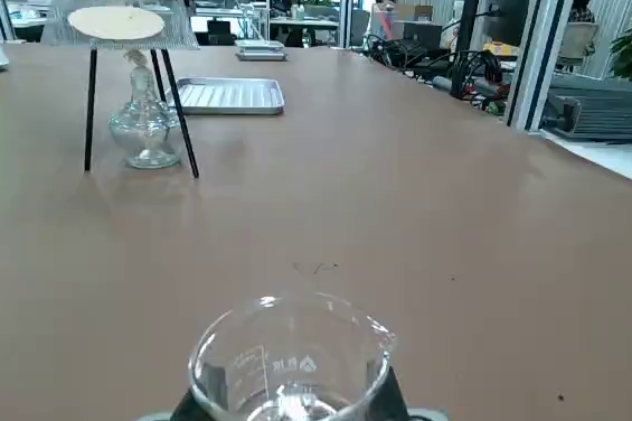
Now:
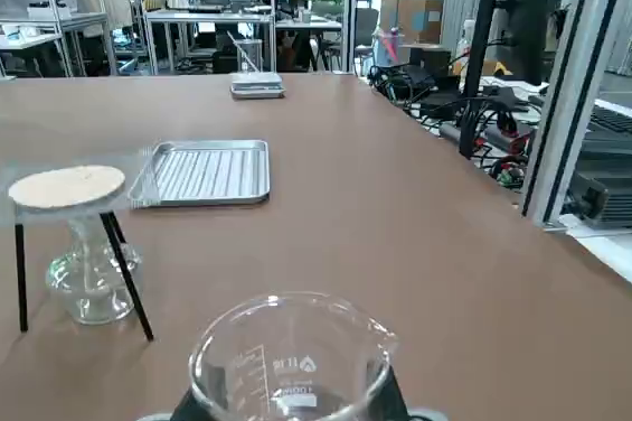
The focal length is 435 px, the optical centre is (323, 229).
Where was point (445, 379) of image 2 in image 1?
[445, 200]
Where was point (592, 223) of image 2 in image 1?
[567, 136]
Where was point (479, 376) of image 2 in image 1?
[472, 200]
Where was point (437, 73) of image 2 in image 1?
[429, 46]
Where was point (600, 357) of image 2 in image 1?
[570, 195]
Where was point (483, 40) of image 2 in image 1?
[472, 11]
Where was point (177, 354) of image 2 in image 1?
[221, 183]
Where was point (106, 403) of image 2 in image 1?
[168, 203]
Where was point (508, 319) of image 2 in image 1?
[495, 176]
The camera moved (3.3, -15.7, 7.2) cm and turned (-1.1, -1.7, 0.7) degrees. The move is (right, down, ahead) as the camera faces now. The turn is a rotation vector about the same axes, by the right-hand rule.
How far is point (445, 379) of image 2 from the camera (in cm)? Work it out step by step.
Match in image 1: (445, 200)
Lens distortion: small
Corrected for the turn = (445, 200) rotated by (1.1, 1.7, -0.7) degrees = (459, 190)
Parallax in y = 190 - 379 = -189 px
Pixels from centre = 190 - 229 = -39 px
Depth = (focal length * move down - pixels from centre * move ahead) / parallax = (435 * (-15.7) - (-39) * 7.2) / (-189) = (-6829.5 - (-280.8)) / (-189) = -6548.7 / (-189) = 34.6 cm
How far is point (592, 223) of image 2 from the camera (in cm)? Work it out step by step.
Match in image 1: (567, 136)
Lens distortion: small
Corrected for the turn = (567, 136) rotated by (1.1, 1.7, -0.7) degrees = (584, 122)
Parallax in y = 122 - 223 = -101 px
Pixels from centre = 122 - 229 = -107 px
Depth = (focal length * move down - pixels from centre * move ahead) / parallax = (435 * (-15.7) - (-107) * 7.2) / (-101) = (-6829.5 - (-770.4)) / (-101) = -6059.1 / (-101) = 60.0 cm
